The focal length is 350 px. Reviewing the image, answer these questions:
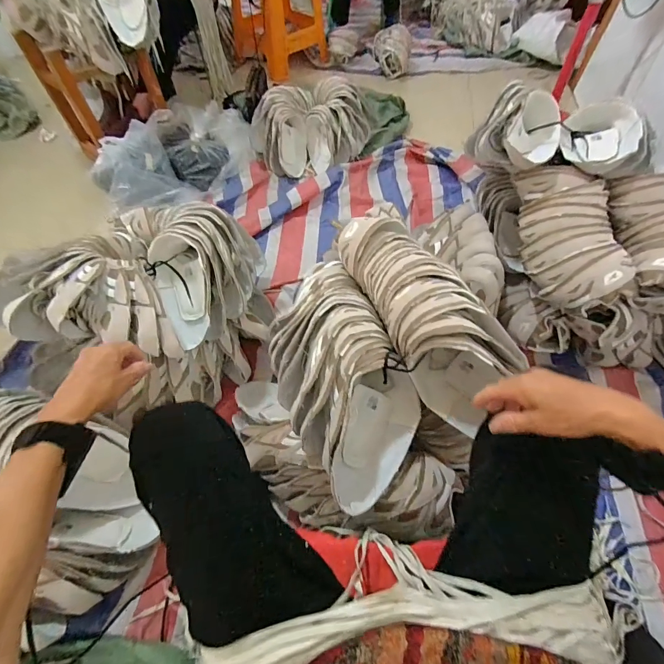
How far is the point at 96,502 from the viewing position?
0.645 m

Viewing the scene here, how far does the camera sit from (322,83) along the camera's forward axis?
1.341 meters

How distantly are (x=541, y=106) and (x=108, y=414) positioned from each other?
3.867ft

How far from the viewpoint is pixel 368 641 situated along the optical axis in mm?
293

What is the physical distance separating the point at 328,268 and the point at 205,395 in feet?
1.330

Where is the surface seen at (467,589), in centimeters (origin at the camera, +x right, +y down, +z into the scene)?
(15.1, 28.8, 39.3)

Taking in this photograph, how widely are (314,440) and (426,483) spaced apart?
20.3cm

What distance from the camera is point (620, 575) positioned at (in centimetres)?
64.0

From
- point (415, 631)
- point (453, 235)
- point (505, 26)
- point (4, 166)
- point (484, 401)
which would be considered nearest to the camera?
point (415, 631)

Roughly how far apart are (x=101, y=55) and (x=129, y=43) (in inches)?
4.12

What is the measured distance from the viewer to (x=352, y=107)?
1342 mm

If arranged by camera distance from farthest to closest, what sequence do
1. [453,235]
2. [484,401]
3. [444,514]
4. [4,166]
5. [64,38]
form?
[4,166], [64,38], [453,235], [444,514], [484,401]

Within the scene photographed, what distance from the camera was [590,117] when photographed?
0.879 m

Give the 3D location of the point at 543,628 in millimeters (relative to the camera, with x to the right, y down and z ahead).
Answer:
(199, 279, 330)

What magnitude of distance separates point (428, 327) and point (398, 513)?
306 mm

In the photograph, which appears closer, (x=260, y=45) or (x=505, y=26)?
(x=260, y=45)

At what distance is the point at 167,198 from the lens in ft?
3.815

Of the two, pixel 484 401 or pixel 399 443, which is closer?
pixel 484 401

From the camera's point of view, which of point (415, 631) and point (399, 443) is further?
point (399, 443)

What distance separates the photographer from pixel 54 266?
73.3cm

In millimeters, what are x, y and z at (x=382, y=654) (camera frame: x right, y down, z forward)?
(42, 267, 290)

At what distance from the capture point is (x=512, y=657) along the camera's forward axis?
30.5cm

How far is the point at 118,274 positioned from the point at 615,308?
100.5cm
